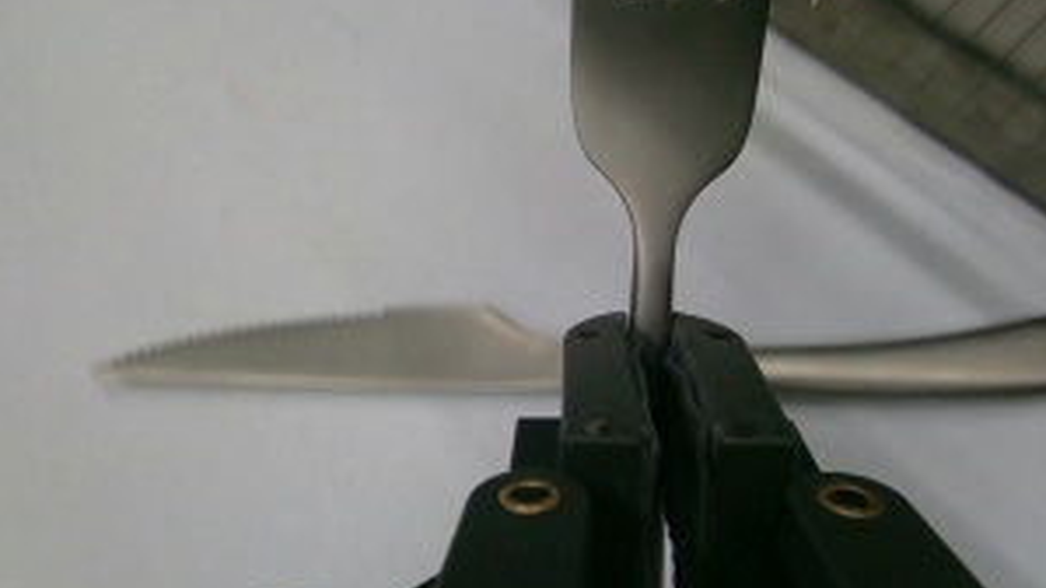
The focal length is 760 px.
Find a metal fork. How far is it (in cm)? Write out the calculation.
Position in the image: (666, 43)
Endpoints: (576, 118), (747, 123)
Apparent size = √((747 − 576)² + (123 − 118)²) = 171 px
True size ≈ 2.1 cm
Distance = focal length × true size ÷ apparent size = 760 × 2.1 ÷ 171 = 9.3 cm
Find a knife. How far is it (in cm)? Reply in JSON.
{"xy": [414, 348], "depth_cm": 18.4}
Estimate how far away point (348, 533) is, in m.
0.170
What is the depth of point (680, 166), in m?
0.094
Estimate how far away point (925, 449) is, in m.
0.164
